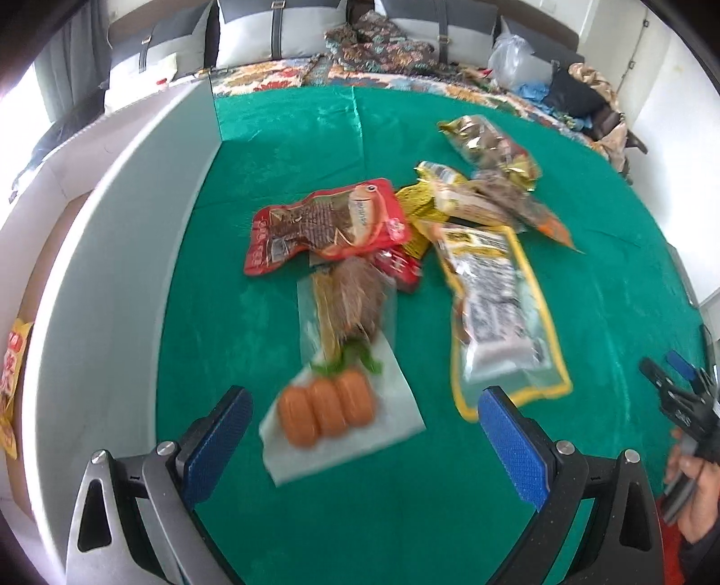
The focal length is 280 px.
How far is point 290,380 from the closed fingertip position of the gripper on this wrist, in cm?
5.3

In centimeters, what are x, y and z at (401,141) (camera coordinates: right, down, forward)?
(4.7, -21.0, 29.6)

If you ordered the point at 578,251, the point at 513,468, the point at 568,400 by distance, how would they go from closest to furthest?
the point at 513,468 < the point at 568,400 < the point at 578,251

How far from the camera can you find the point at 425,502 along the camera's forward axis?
130mm

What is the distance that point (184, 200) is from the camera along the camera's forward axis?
0.202 meters

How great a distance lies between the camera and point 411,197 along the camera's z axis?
222 millimetres

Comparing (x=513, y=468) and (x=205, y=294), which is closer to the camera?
(x=513, y=468)

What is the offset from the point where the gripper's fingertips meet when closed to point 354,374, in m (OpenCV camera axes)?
(-0.005, 0.001, 0.021)

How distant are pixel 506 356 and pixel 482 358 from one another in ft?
0.063

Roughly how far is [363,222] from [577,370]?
21.0cm

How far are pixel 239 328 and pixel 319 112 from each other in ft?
1.104

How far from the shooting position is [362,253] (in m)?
0.180

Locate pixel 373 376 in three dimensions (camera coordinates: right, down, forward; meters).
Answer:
(0.006, 0.039, 0.163)

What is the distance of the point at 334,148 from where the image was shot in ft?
0.903

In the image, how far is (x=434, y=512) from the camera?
127 millimetres

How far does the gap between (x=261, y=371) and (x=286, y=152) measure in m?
0.242

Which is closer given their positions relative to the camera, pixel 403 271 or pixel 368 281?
pixel 368 281

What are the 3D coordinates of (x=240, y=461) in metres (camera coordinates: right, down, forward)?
(-0.071, 0.088, 0.133)

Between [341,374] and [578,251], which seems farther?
[578,251]

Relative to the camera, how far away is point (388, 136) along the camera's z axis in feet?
0.980

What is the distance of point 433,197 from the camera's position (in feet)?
0.731

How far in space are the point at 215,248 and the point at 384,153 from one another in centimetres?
20.7

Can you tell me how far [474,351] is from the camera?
0.155 metres

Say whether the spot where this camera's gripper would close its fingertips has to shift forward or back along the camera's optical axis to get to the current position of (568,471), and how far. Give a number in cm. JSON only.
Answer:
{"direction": "back", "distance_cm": 7.9}

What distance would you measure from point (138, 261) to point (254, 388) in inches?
4.61

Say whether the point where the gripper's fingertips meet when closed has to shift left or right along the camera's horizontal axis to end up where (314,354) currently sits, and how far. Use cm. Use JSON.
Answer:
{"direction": "left", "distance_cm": 2.9}

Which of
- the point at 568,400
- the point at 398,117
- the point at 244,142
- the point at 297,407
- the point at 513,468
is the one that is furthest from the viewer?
the point at 398,117
